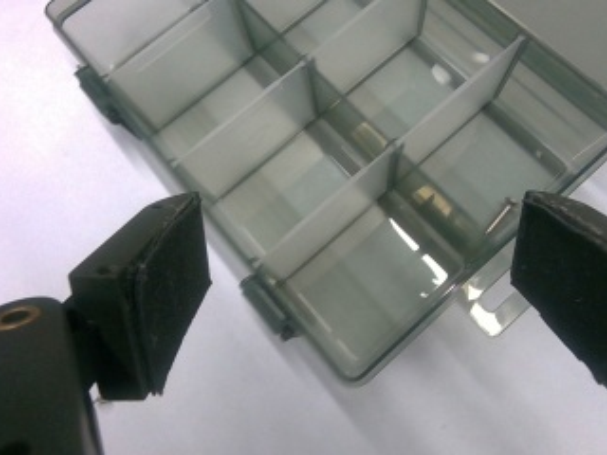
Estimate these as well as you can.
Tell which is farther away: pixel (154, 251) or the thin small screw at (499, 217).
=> thin small screw at (499, 217)
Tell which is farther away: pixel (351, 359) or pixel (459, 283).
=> pixel (351, 359)
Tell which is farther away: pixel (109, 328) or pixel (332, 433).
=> pixel (332, 433)
